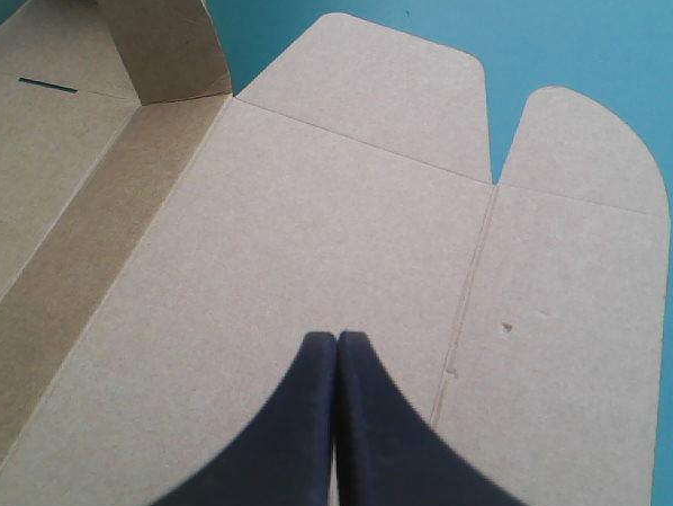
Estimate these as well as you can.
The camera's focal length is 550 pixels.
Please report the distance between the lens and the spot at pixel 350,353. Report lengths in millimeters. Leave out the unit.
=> 107
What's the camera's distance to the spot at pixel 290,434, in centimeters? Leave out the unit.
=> 8.0
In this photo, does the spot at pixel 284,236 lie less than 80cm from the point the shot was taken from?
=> Yes.
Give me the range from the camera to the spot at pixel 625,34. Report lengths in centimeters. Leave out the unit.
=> 40.7
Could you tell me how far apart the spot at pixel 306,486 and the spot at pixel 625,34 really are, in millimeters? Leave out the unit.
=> 444
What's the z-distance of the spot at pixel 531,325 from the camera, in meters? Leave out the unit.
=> 0.297
